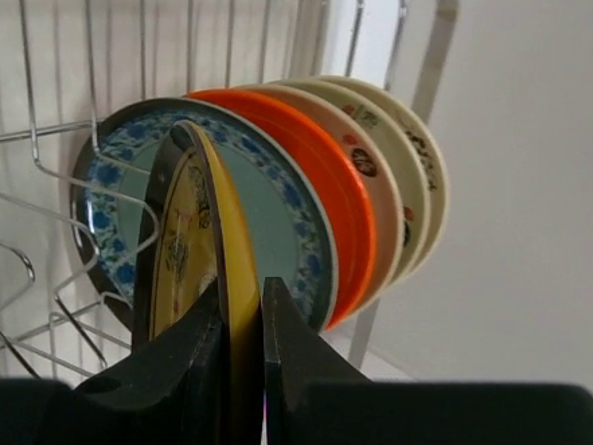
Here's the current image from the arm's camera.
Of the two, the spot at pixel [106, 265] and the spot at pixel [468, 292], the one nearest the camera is the spot at pixel [106, 265].
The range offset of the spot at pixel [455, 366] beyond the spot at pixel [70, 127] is 38.1 cm.
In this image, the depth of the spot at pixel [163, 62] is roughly 30.8 cm.
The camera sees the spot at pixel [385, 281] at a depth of 29.6 cm.
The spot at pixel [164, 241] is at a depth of 19.0 cm.
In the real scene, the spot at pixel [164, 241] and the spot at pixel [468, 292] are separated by 49.4 cm, point to point.
